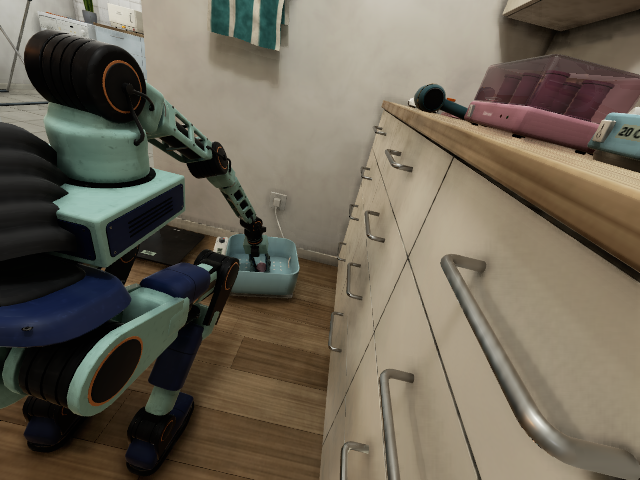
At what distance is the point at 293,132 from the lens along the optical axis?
125.6 cm

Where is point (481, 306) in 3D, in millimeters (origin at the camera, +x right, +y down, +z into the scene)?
(129, 53, 221)

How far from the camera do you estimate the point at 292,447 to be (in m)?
0.762

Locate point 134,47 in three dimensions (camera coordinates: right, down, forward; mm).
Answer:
(-2262, -2347, 3376)

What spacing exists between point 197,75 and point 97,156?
3.209ft

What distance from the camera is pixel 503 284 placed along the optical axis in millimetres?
202

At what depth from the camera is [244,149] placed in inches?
51.83

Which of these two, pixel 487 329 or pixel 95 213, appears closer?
pixel 487 329

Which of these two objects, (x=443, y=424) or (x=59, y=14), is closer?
(x=443, y=424)

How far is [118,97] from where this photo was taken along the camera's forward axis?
41.0 cm

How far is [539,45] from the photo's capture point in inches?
40.14

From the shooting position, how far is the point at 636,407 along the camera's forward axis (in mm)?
111

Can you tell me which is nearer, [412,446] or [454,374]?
[454,374]

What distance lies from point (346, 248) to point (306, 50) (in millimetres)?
823

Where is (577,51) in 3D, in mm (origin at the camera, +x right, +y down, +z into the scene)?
(817, -598, 878)

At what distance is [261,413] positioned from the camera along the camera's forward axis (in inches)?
32.24

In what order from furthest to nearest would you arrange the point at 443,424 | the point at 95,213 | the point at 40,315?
1. the point at 95,213
2. the point at 40,315
3. the point at 443,424

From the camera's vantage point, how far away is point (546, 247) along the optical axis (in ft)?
0.567

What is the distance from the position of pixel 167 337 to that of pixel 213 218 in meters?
1.109

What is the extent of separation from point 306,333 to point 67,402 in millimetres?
841

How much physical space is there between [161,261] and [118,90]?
39.22 inches

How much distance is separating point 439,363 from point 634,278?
6.77 inches

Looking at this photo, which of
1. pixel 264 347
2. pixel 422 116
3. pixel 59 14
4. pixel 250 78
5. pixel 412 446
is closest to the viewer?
pixel 412 446
